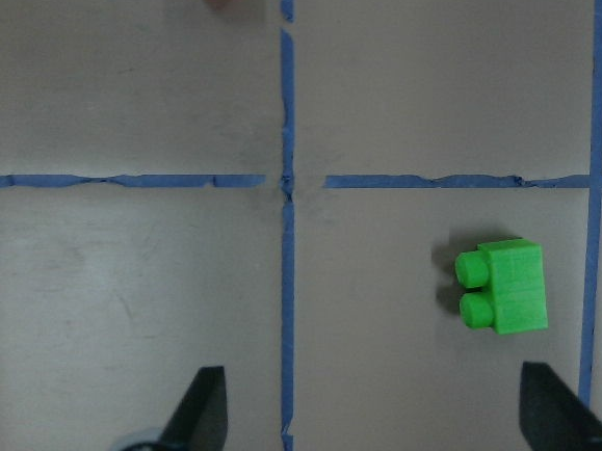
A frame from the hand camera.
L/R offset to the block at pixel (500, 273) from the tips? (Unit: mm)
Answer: Roughly 106 mm to the right for the block at pixel (500, 273).
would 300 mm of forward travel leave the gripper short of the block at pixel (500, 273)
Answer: No.
